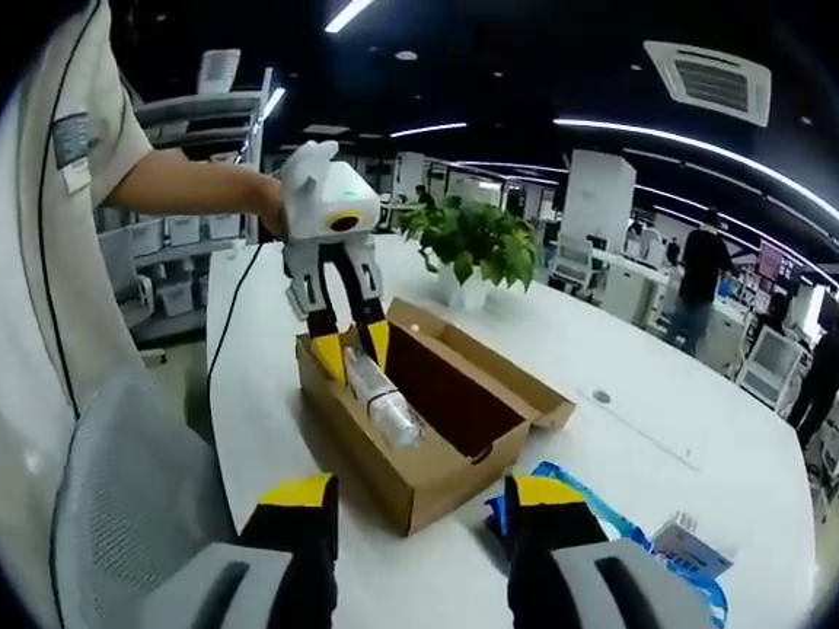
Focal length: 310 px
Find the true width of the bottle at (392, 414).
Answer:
Approximately 1.0 in
